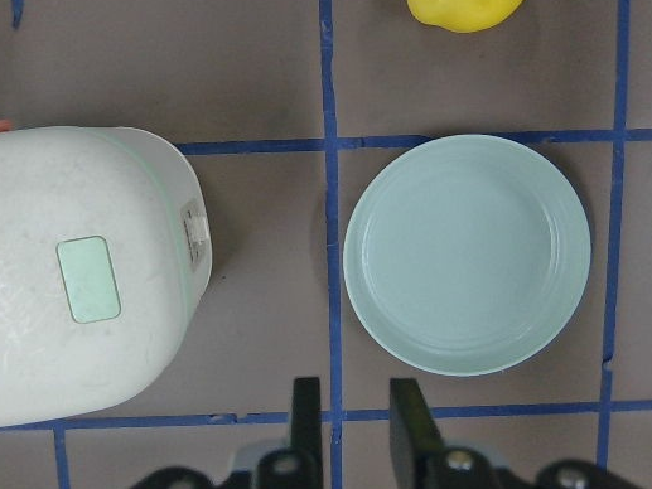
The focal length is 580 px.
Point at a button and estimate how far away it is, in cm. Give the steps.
Location: (87, 279)
Opposite edges: (80, 238), (97, 320)
Span in the image = sqrt((97 - 80)^2 + (320 - 238)^2) = 84 px
Actual span: about 4.4 cm
Distance from the camera = focal length * actual span / span in the image = 580 * 4.4 / 84 = 30.4 cm
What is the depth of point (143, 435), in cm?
51.8
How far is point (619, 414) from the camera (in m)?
0.521
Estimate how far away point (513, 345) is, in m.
0.497
